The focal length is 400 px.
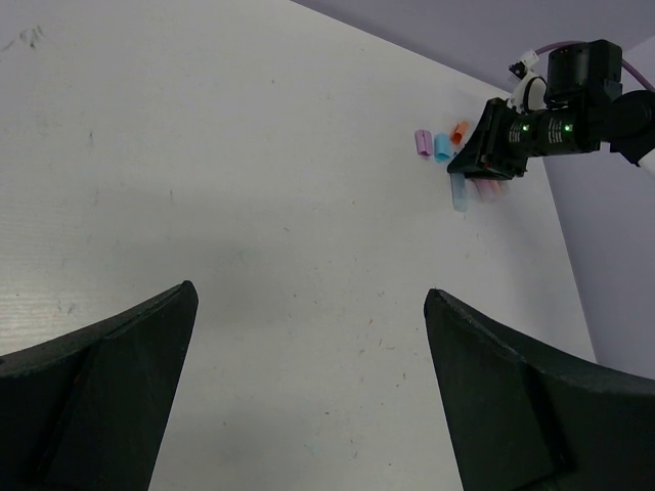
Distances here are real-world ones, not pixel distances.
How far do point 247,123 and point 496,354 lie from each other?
0.430m

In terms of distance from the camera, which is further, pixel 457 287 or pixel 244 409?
pixel 457 287

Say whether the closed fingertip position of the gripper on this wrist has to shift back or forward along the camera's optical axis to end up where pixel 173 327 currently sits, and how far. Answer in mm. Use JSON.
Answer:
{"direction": "back", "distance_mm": 22}

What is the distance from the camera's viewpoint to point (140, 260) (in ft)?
1.186

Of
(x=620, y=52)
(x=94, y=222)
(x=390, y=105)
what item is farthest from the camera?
(x=390, y=105)

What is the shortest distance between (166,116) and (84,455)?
392 mm

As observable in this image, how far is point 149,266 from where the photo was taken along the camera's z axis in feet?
1.196

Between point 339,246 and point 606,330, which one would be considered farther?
point 606,330

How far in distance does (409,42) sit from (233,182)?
0.433 metres

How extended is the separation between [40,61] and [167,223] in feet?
0.601

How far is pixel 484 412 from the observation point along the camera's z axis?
94mm

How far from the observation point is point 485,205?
0.668 m

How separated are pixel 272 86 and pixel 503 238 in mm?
443

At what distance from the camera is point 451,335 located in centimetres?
11.8

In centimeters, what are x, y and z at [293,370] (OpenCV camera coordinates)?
(-3.4, 12.6, 41.1)

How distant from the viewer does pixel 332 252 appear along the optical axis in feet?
1.564

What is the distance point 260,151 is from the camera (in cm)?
46.1

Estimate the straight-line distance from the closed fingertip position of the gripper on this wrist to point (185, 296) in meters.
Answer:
0.044

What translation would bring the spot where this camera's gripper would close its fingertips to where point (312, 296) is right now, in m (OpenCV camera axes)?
(-0.009, 0.036, 0.297)

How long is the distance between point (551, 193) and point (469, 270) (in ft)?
1.128

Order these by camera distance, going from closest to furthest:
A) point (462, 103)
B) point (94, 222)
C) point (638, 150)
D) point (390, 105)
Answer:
point (94, 222) → point (638, 150) → point (390, 105) → point (462, 103)

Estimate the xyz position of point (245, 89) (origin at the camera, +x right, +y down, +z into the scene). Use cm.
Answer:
(-9.6, -18.8, 47.3)

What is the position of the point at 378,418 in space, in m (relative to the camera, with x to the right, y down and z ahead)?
(0.059, 0.192, 0.449)

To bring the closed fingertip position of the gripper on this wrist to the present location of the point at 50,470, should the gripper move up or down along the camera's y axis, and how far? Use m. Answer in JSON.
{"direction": "down", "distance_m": 0.024}

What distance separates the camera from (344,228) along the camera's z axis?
0.496m

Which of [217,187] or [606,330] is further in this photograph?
[606,330]

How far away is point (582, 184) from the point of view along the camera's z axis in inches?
31.62
